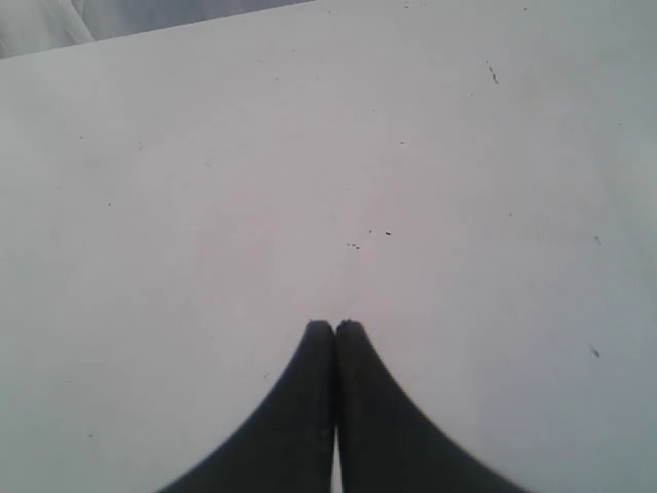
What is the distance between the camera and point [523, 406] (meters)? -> 0.222 meters
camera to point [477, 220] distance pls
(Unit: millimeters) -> 308 millimeters
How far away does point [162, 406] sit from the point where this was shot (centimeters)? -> 25.4 centimeters
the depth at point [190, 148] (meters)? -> 0.428 meters
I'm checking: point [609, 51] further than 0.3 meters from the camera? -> Yep
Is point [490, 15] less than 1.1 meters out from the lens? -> Yep
